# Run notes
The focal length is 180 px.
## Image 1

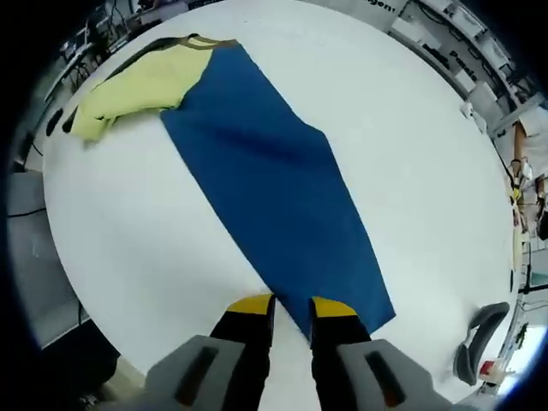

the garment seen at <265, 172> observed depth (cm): 15.1
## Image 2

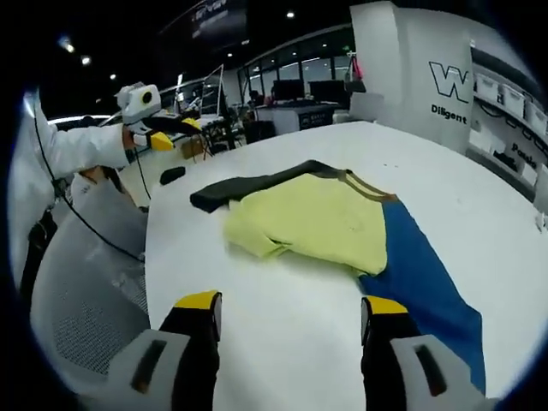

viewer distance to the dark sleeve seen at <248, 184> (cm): 36.6
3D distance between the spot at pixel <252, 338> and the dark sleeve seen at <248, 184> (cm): 29.0
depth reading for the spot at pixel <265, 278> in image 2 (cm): 20.9
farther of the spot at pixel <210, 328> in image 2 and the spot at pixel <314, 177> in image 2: spot at pixel <314, 177> in image 2
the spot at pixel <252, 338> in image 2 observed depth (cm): 15.0
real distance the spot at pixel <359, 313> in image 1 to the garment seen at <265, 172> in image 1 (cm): 15.2
